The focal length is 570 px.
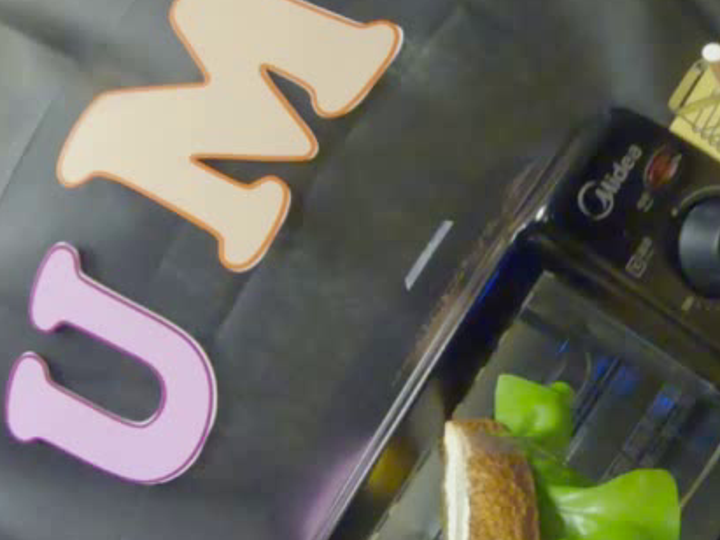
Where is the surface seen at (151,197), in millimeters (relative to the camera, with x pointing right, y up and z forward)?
(-249, 104, 646)

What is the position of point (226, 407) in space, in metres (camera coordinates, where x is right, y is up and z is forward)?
(-0.166, -0.179, 0.662)

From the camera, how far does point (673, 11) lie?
2.096 ft

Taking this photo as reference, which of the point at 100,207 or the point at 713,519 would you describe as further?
the point at 100,207

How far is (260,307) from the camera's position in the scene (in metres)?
0.654

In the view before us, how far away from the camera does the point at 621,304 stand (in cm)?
15.5

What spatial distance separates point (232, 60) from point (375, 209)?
0.906 ft

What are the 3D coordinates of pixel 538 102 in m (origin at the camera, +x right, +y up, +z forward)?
(0.199, 0.237, 0.644)

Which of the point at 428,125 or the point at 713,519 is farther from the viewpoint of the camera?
the point at 428,125

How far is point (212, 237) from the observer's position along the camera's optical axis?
649 mm

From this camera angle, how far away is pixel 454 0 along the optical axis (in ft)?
2.090

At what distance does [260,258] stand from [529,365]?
20.38 inches

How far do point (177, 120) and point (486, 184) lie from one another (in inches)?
14.76

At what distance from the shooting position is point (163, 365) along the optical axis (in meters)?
0.659

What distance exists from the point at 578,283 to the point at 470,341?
1.45 inches

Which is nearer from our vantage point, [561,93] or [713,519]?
[713,519]

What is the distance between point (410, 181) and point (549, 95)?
20.8cm

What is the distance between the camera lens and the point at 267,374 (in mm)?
659

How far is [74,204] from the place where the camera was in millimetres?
646

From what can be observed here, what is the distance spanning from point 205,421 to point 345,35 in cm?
54.2

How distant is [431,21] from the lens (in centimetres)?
63.7
